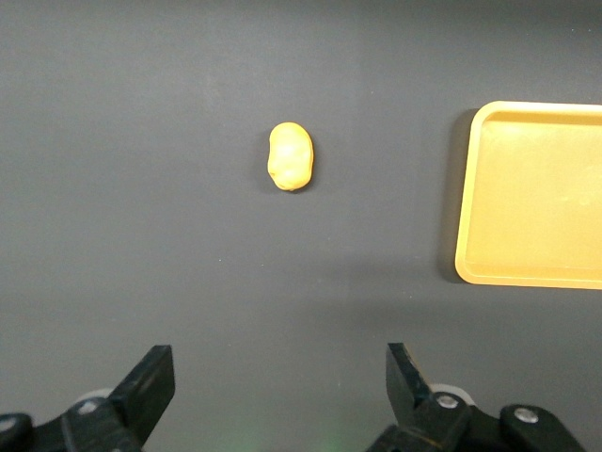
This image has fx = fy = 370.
1. Looking at this photo, what's the depth of the potato located at [289, 158]? No need to be exact.
51 cm
2. Work out how far the tray located at [467, 189] is from the camera's viewpoint. No need to be exact.
53 cm
3. pixel [470, 119] further than 81 cm from cam
(yes/no)
No
4. Say the depth of pixel [573, 293]. No need to be exact.
57 cm
